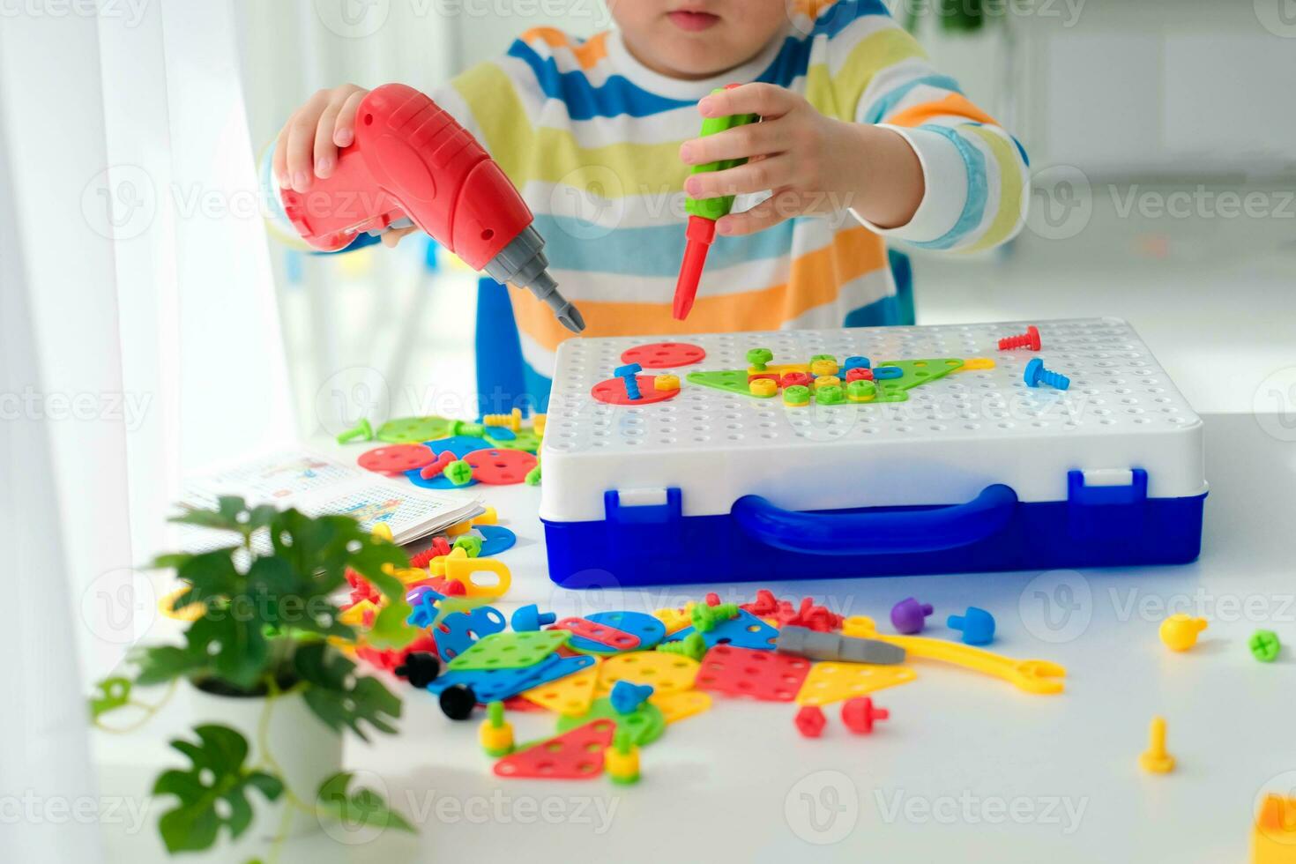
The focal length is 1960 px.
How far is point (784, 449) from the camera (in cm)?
84.2
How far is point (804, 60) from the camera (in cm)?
121.8
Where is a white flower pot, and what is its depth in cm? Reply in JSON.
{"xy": [284, 745], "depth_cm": 67.4}
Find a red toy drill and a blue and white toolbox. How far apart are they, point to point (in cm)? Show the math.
Red toy drill: at (427, 193), depth ≈ 90.1 cm
Blue and white toolbox: at (873, 458), depth ≈ 84.2 cm
Gap in the image plane ≈ 23.3 cm
Depth gap = 90.1 - 84.2 = 5.9 cm
Straight-line distance = √(gap in the image plane² + depth gap²) = √(23.3² + 5.9²) = 24.0 cm
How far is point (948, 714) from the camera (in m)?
0.747
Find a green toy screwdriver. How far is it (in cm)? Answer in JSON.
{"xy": [705, 214], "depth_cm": 91.0}
